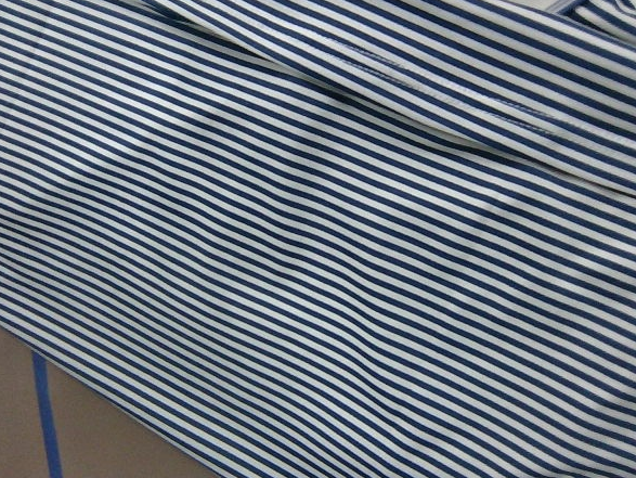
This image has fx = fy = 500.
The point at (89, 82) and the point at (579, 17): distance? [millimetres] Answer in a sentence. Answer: My estimate is 266 millimetres.
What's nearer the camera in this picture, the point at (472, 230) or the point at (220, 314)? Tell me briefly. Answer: The point at (472, 230), by the look of it.
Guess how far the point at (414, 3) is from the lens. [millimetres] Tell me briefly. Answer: Approximately 243 millimetres.
